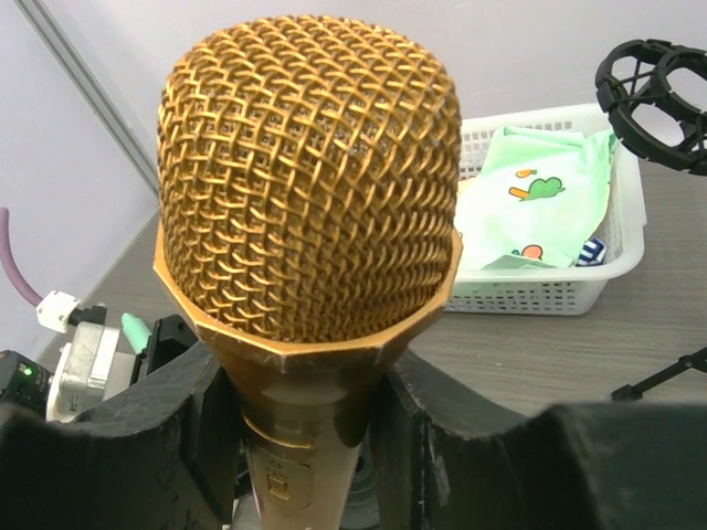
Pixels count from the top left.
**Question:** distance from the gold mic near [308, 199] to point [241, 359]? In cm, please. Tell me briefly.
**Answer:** It's about 3.1 centimetres.

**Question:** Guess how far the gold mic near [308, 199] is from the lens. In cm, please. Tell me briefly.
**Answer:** Close to 6.5 centimetres.

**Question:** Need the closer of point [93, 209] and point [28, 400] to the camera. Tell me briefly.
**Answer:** Point [28, 400] is in front.

